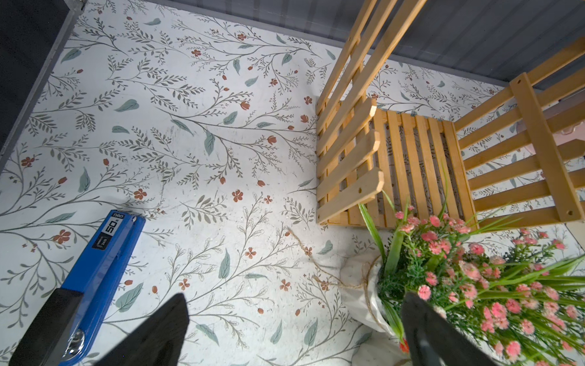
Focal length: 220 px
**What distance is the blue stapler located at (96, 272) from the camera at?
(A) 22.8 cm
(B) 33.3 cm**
A

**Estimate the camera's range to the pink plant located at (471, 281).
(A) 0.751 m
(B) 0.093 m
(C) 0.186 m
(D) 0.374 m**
C

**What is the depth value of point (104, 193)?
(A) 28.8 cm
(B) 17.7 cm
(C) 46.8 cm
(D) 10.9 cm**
A

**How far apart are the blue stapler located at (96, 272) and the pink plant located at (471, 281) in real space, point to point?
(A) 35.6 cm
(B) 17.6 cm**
A

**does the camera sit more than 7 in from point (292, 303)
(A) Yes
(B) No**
A

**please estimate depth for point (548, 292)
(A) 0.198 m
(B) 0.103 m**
A

